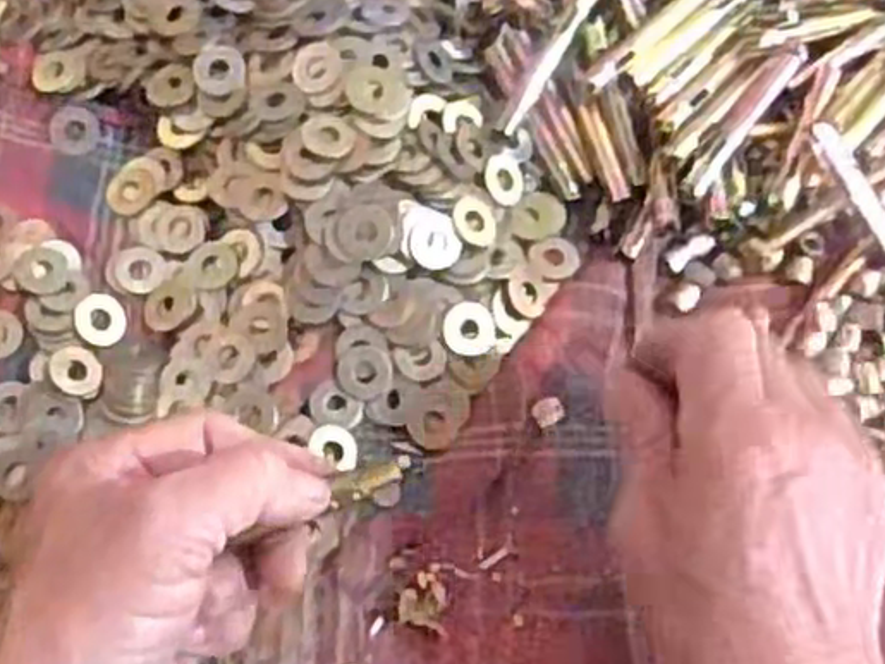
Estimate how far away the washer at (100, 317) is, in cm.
42.6
